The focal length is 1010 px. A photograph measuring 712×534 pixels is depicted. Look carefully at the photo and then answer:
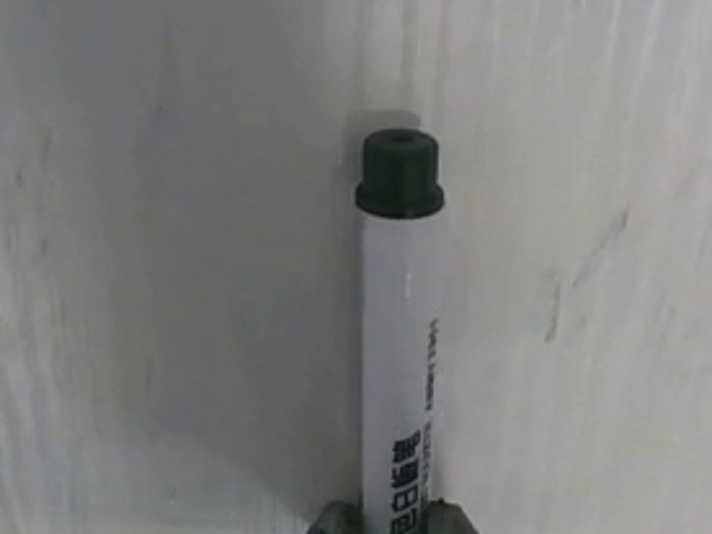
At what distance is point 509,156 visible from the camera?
0.12 meters

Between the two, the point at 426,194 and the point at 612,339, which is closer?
the point at 426,194

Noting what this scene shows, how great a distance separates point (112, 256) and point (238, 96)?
24mm

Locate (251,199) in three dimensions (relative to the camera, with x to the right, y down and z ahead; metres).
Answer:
(-0.012, -0.008, 0.122)

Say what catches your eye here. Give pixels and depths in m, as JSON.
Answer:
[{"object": "white marker pen", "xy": [401, 395], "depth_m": 0.129}]

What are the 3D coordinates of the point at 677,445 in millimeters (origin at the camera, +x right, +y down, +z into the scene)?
(50, 28, 152)

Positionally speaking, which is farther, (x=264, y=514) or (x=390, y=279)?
(x=264, y=514)

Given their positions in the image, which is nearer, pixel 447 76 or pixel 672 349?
pixel 447 76

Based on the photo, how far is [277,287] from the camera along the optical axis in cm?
12.8

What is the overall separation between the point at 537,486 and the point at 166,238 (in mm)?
69

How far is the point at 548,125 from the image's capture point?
125 millimetres

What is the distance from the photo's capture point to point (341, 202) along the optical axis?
12.4cm

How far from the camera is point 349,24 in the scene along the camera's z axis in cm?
11.5

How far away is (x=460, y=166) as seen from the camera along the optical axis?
0.12m

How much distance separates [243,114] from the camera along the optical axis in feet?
0.39

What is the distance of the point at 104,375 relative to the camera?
12.9 centimetres

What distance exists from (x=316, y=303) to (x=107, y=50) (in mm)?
39

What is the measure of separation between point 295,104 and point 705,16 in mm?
50
